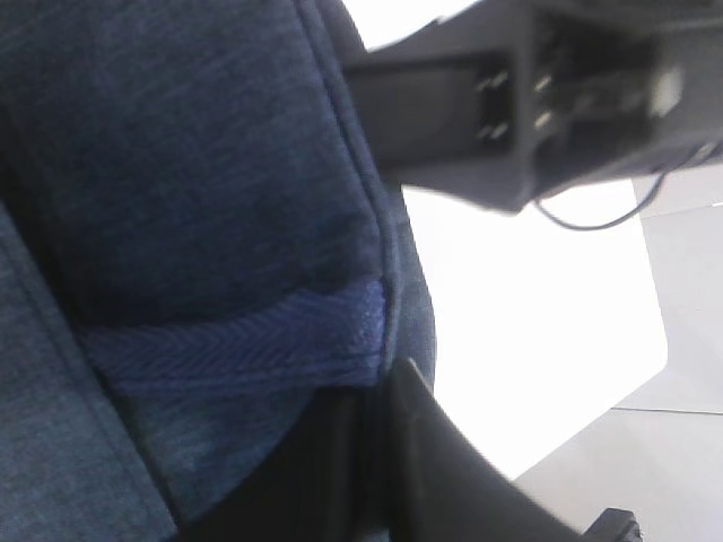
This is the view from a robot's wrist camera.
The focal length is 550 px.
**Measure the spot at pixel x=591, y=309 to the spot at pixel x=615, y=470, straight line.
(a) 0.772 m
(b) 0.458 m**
a

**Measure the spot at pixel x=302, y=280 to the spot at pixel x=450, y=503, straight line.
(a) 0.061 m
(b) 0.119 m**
a

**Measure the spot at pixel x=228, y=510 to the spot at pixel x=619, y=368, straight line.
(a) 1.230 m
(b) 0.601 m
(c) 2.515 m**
b

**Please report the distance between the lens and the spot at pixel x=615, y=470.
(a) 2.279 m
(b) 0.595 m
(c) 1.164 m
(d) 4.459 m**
c

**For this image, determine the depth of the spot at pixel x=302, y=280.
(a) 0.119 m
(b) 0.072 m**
a

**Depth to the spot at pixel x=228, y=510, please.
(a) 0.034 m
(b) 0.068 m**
b

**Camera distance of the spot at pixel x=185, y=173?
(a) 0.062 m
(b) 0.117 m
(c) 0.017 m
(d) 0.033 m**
b

